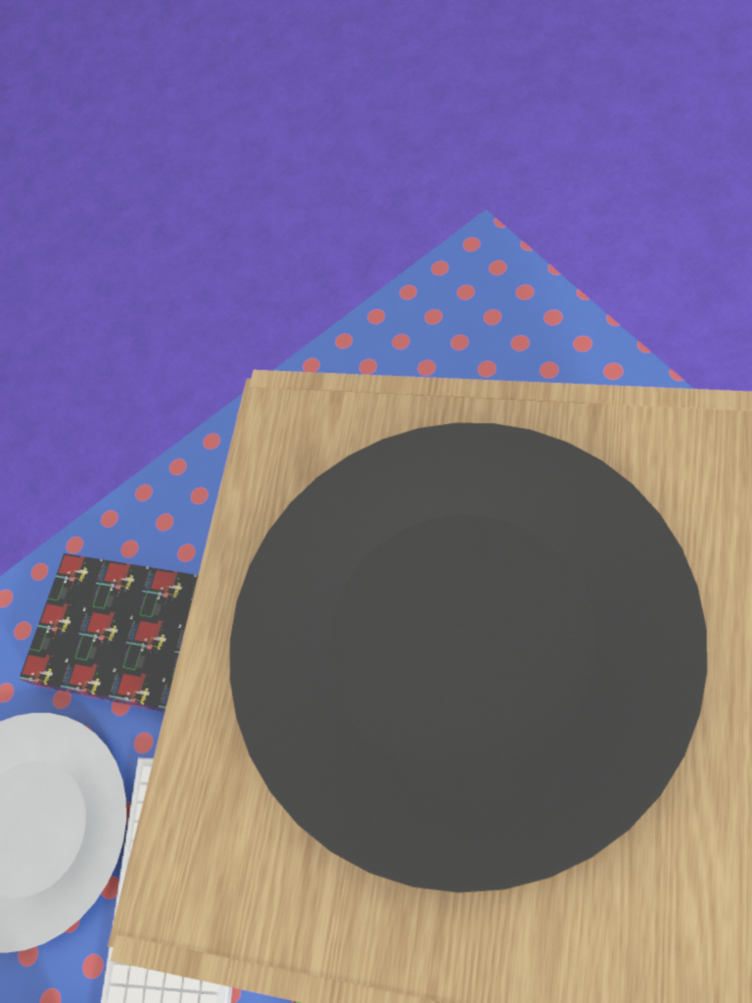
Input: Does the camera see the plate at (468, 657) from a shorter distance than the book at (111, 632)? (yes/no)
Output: Yes
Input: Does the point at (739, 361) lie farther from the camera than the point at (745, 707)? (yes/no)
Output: Yes
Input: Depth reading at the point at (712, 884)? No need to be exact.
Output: About 439 mm
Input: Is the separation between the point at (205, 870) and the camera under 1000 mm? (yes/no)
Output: Yes
